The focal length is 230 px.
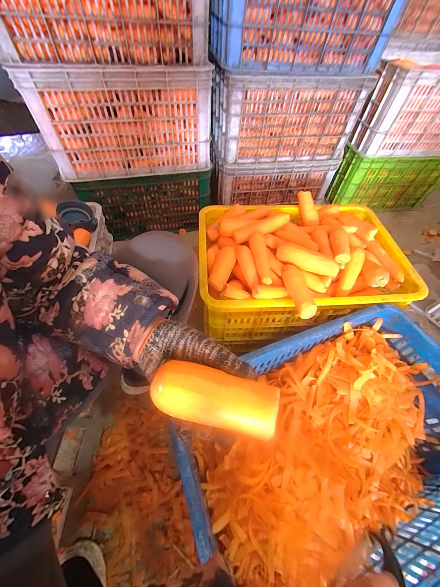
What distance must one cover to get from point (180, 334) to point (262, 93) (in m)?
0.78

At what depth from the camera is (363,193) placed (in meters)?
1.03

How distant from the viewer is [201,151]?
0.76m

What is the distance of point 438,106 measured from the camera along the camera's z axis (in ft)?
2.46

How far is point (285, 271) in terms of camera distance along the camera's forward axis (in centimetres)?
49.6

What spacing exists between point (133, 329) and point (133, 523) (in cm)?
50.2

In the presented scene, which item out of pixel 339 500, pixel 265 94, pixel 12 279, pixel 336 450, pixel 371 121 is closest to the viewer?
pixel 12 279

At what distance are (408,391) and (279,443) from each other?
0.886 feet

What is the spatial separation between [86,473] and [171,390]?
51.9 centimetres

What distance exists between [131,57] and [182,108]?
154mm

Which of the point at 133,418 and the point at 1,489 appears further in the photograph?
the point at 133,418

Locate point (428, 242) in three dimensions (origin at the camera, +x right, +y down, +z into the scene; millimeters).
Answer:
(878, -217, 960)

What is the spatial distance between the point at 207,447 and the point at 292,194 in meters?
0.95

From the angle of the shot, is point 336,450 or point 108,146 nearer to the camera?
point 336,450

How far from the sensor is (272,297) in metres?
0.48

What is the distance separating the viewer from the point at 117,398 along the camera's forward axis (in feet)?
2.03

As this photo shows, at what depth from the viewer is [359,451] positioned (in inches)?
17.02

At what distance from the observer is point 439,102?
73.8 centimetres

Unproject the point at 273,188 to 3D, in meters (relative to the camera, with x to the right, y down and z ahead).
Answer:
(0.223, -0.436, 0.941)

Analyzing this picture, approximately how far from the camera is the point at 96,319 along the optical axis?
273 millimetres

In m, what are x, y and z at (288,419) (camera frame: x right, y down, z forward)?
(0.135, 0.250, 0.451)

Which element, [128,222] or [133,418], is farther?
[128,222]

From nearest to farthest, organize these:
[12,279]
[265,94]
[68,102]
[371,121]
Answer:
[12,279] < [68,102] < [265,94] < [371,121]
